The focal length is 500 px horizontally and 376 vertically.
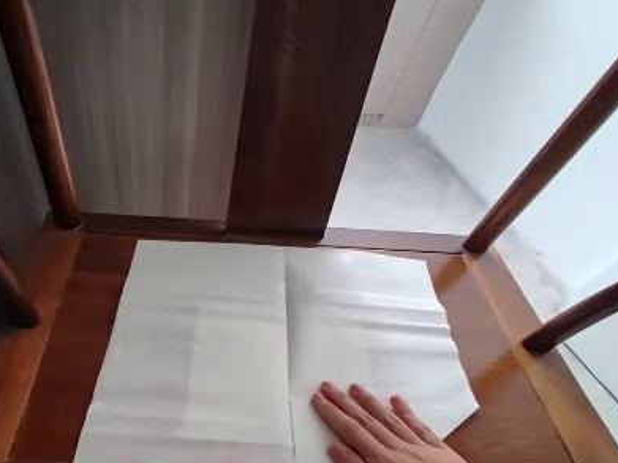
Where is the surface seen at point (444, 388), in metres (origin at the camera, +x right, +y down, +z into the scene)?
(0.129, 0.192, 0.469)

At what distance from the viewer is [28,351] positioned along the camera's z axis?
405 millimetres

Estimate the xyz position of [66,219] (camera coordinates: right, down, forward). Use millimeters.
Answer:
(-285, -26, 583)

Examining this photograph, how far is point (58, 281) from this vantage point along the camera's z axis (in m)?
0.497

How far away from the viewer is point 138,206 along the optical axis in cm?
71.4

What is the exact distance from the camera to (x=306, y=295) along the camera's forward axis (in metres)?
0.550

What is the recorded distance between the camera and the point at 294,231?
2.114 feet

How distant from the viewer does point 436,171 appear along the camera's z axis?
2115mm

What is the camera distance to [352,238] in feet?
2.708

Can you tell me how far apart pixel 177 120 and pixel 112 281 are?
0.268 metres

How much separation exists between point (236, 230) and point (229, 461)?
37.4cm

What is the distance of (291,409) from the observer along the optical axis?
40.5cm

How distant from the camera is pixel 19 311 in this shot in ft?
1.345

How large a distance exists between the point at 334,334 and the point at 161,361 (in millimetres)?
179

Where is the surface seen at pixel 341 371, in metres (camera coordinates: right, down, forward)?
(0.034, 0.170, 0.460)
